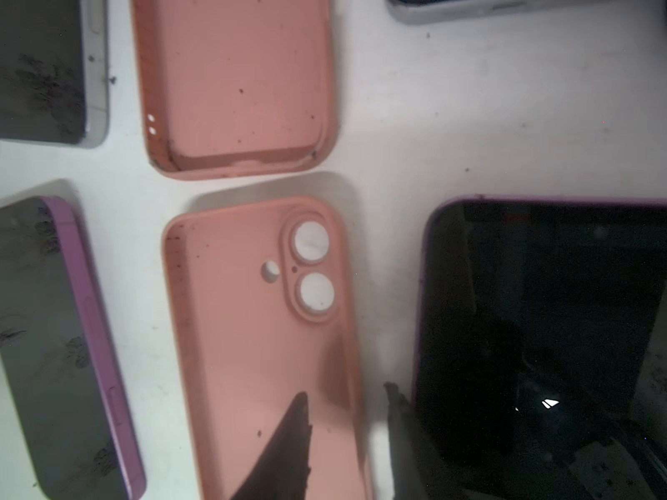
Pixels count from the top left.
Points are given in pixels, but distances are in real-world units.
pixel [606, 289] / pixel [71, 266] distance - 20.1 cm
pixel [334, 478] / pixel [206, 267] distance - 9.4 cm
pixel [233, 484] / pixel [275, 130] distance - 14.3 cm
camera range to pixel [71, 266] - 13.3 cm
